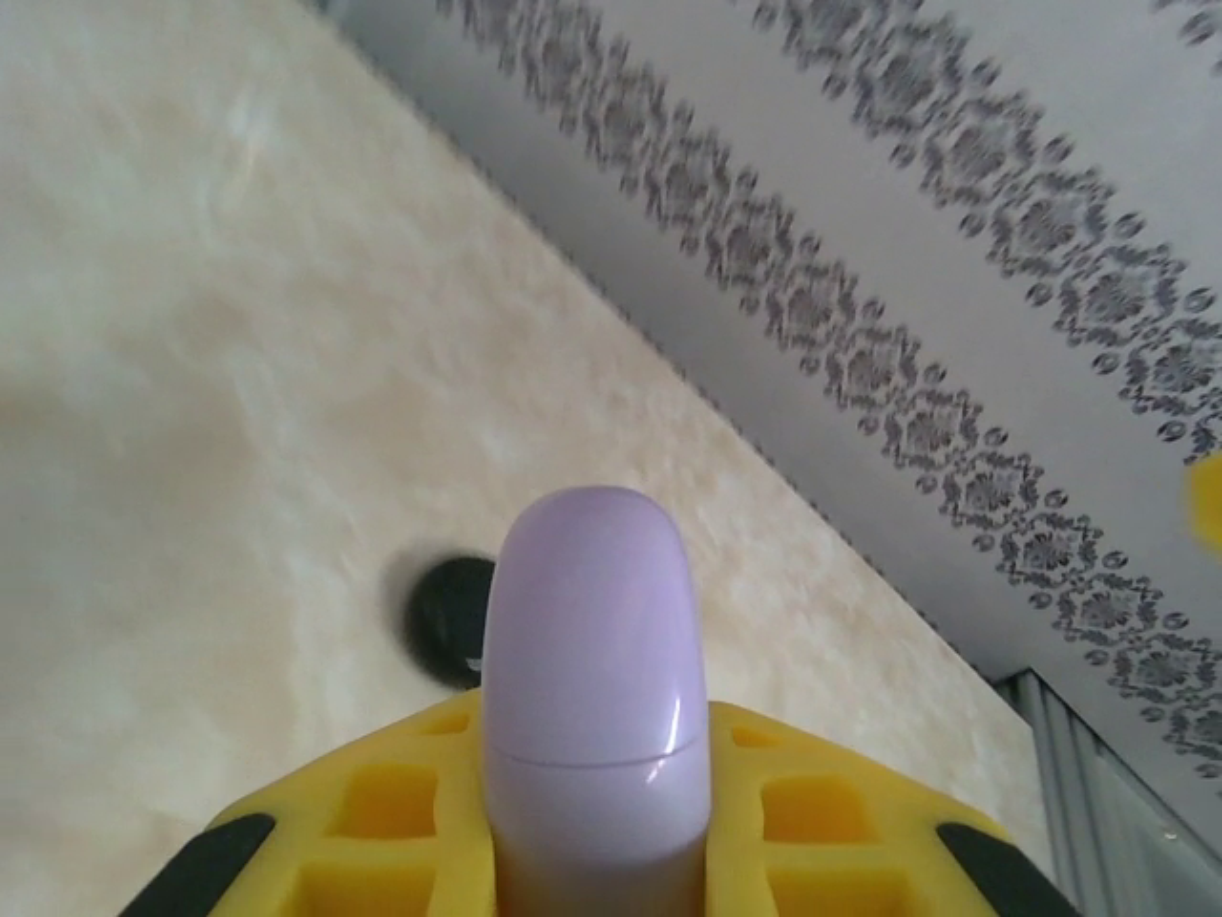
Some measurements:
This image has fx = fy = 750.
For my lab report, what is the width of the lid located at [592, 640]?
I'd put it at 19 millimeters.
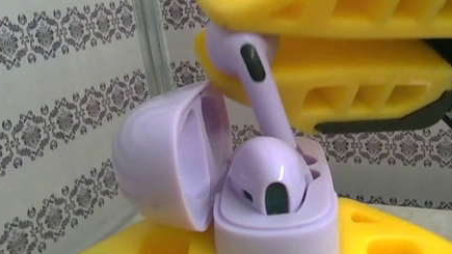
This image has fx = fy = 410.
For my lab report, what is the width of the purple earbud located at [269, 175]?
I'd put it at 13 millimeters.
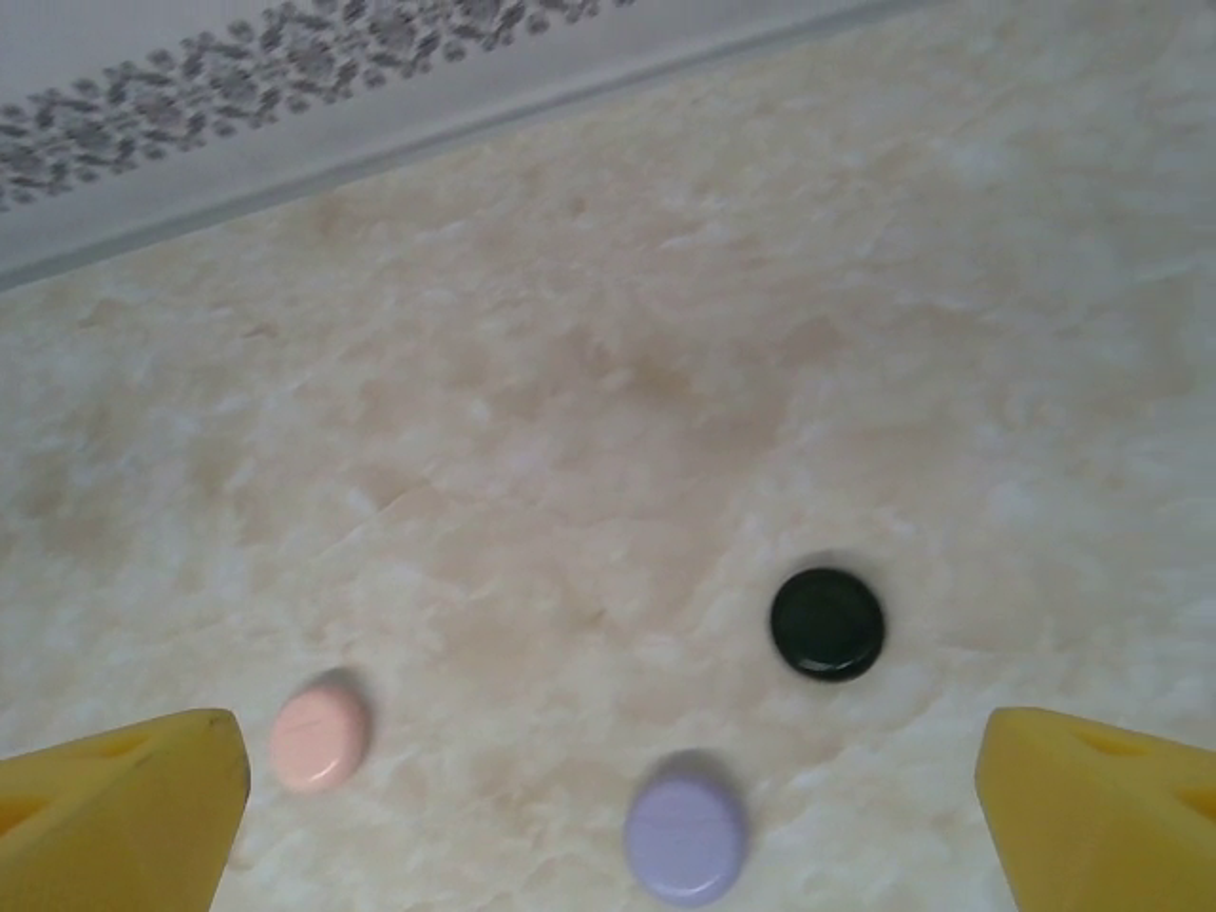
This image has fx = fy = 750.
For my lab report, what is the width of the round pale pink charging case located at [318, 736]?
I'd put it at 49 millimeters.
